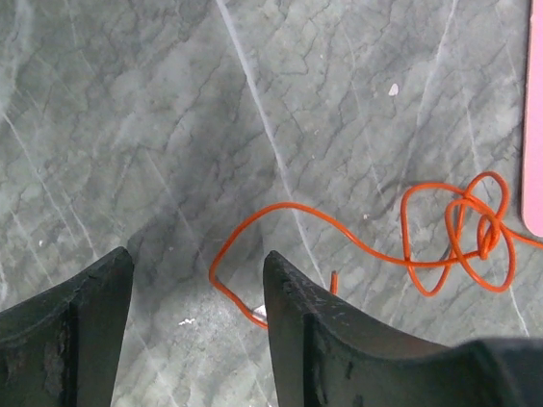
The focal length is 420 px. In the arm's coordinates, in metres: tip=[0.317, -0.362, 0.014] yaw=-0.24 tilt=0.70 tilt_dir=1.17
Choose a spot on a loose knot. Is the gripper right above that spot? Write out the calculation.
Loose knot: at (472, 236)
Where the gripper would land: (194, 251)
Offset right in the image ≈ 0.114 m
Offset up in the image ≈ 0.003 m
Image right, in the arm's axes = (cos(yaw), sin(yaw)) = (cos(-0.24), sin(-0.24)) = (0.971, -0.238)
Image up, in the arm's axes = (-sin(yaw), cos(yaw)) = (0.238, 0.971)
Move = offset right × image right + offset up × image up = 0.114 × (0.971, -0.238) + 0.003 × (0.238, 0.971) = (0.111, -0.024) m
New position = tip + move = (0.317, -0.362) + (0.111, -0.024) = (0.428, -0.386) m
Distance to move = √(0.111² + (-0.024)²) = 0.114 m
Lined up (within 0.02 m)? 0.114 ≥ 0.02, so no
